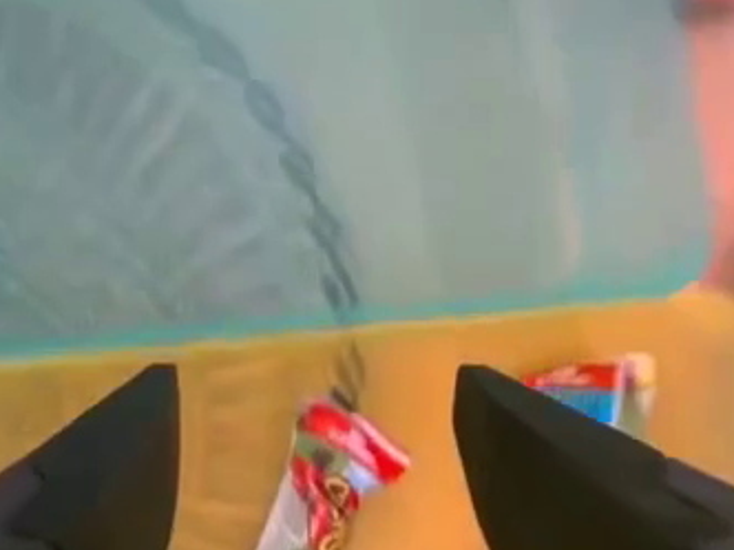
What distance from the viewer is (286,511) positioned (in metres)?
0.245

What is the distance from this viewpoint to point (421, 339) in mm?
275

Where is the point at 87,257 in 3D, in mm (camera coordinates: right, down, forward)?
(-105, -7, 257)

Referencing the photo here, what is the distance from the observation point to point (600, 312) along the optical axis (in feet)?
0.855

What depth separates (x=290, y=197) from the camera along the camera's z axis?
27.0 centimetres

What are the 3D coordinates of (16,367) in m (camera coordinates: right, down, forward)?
(-0.097, 0.026, 0.185)

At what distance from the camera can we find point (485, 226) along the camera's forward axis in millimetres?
282

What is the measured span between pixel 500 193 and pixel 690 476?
0.709 feet

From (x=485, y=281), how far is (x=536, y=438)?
0.649ft

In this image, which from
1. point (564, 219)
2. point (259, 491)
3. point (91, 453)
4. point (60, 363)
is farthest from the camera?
point (564, 219)

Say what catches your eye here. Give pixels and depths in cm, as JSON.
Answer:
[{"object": "red-and-green granola bar", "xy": [306, 533], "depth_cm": 23.8}]

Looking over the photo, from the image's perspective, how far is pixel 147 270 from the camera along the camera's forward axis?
25.9 centimetres

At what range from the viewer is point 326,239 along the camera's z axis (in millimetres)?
270

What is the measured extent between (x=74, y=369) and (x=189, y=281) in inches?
2.90

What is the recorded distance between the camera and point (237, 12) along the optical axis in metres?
0.276

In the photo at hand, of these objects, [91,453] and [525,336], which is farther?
[525,336]

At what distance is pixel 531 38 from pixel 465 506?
180mm

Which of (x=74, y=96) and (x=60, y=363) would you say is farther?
(x=74, y=96)
